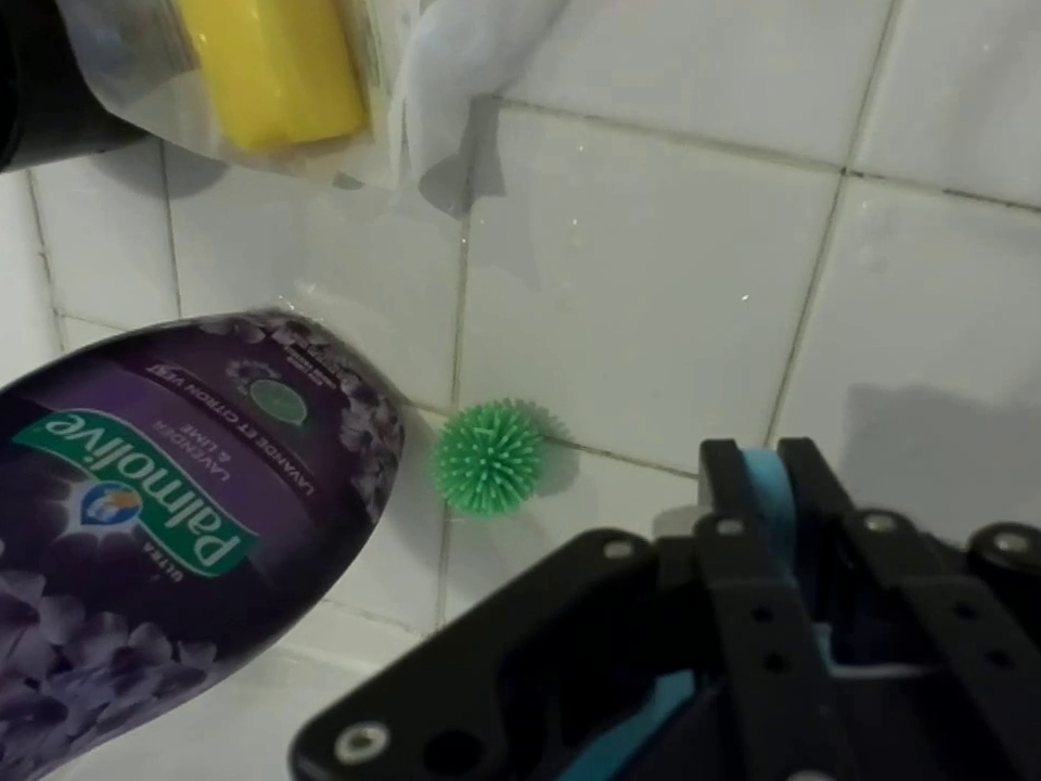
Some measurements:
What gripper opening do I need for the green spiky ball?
0.035 m
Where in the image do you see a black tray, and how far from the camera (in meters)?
black tray not found
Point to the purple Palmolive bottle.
(136, 510)
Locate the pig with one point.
no pig in view
